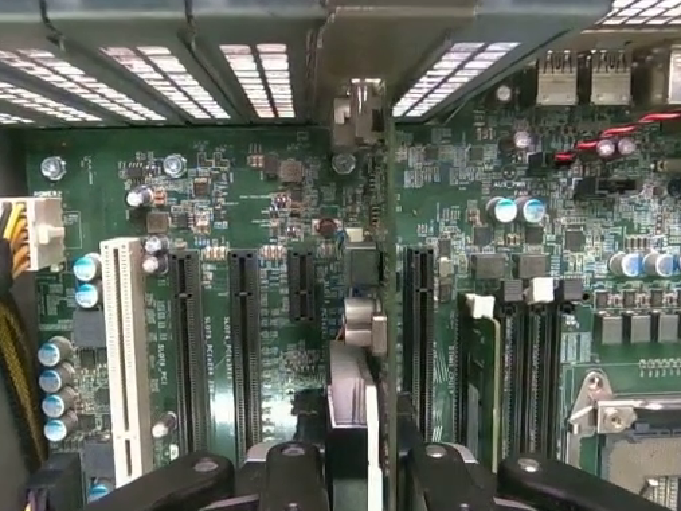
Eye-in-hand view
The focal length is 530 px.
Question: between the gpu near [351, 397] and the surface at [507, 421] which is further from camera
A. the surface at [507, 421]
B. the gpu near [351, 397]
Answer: A.

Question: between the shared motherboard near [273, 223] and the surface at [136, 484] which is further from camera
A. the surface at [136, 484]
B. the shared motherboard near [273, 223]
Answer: B.

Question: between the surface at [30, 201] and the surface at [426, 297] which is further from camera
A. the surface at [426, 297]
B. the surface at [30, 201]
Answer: A.

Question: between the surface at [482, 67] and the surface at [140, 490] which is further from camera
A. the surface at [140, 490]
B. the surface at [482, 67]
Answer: B.

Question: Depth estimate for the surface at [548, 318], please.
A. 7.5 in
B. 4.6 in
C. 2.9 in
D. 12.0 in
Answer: A.

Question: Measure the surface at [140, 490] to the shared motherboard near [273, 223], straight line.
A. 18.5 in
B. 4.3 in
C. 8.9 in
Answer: B.

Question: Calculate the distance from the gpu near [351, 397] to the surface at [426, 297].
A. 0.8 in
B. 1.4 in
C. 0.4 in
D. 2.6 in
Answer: D.

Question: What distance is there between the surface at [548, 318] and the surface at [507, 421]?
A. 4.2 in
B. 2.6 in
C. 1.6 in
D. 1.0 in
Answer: C.

